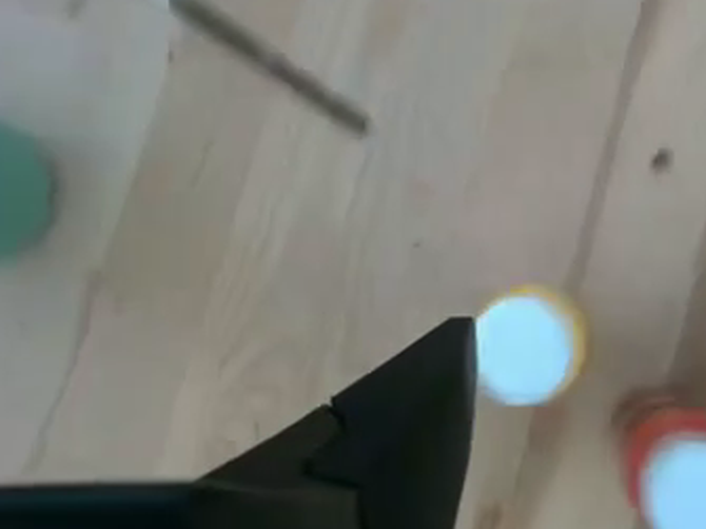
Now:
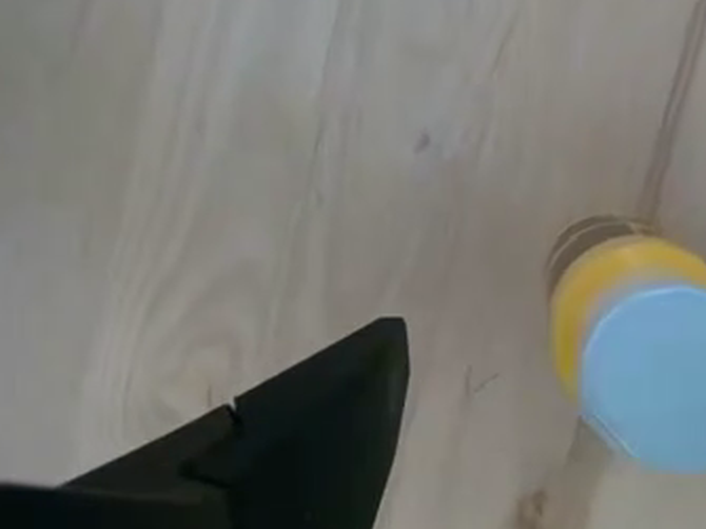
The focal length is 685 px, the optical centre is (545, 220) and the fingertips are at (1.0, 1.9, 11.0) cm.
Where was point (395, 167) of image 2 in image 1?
[395, 265]
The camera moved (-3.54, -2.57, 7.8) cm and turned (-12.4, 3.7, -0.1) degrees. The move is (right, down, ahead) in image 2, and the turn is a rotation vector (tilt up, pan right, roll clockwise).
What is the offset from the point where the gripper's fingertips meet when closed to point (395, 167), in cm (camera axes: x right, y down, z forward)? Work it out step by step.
Match in image 1: (395, 265)
Lens distortion: small
Corrected for the turn = (395, 265) rotated by (12.4, -3.7, 0.1) degrees = (346, 115)
Shift in y = 115 - 167 = -52 px
Pixels from centre = 115 - 220 = -105 px
Depth = (focal length * move down - pixels from centre * move ahead) / shift = (685 * (-2.57) - (-105) * 7.8) / (-52) = (-1760.45 - (-819)) / (-52) = -941.45 / (-52) = 18.1 cm
Right of the camera = (x - centre x) * depth / focal length = (395 - 545) * 18.1 / 685 = -4.0 cm
Down from the camera = (y - centre y) * depth / focal length = (167 - 220) * 18.1 / 685 = -1.4 cm
Offset = (right, down, depth) - fingertips = (-4.0, -1.4, 18.1) - (1.0, 1.9, 11.0) = (-5.0, -3.3, 7.1) cm
If I closed now, would that point be between the fingertips? no
